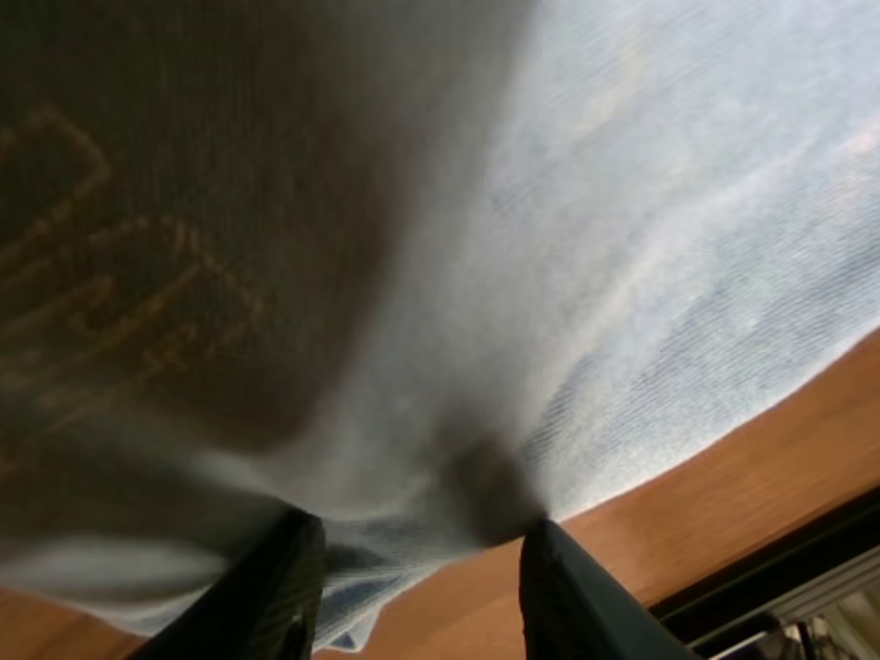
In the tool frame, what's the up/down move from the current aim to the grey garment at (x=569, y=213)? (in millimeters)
Looks like 51 millimeters up.
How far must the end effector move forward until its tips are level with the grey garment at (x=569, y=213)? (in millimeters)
10 millimeters along the approach axis.
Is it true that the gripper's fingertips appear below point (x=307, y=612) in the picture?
No.
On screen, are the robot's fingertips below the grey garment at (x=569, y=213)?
Yes.
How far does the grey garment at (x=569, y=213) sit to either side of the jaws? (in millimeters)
20 millimeters right or so.
